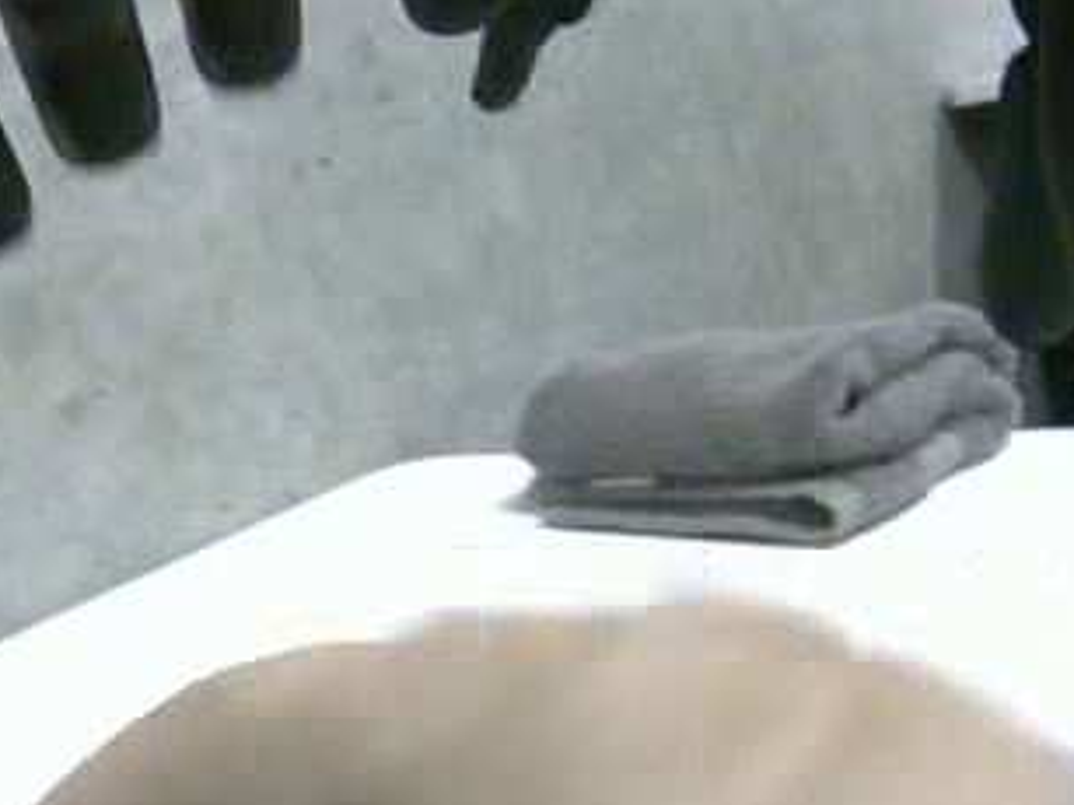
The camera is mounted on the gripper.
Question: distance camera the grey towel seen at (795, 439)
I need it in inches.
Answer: Roughly 22.8in.

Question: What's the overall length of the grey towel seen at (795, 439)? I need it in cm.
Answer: Roughly 23.0cm.

